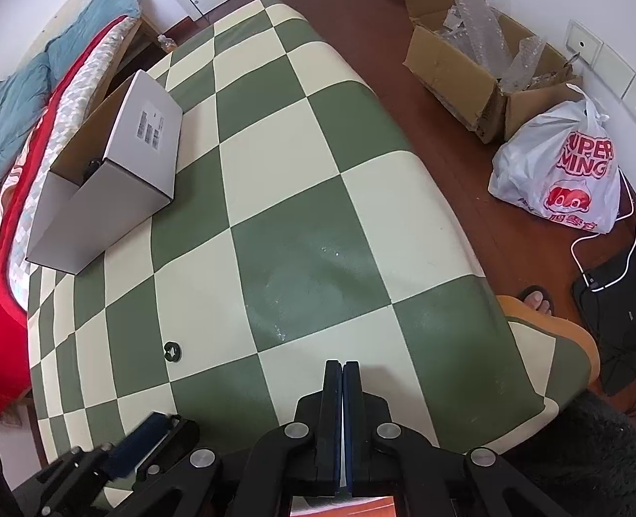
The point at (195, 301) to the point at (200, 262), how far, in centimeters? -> 2.5 centimeters
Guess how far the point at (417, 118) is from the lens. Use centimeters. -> 68.9 centimeters
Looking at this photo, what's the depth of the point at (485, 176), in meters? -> 0.581 meters
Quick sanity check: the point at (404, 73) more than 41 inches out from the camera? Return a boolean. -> False
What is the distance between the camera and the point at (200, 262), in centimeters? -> 19.0 centimeters
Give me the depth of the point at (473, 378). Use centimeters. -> 11.7 centimeters
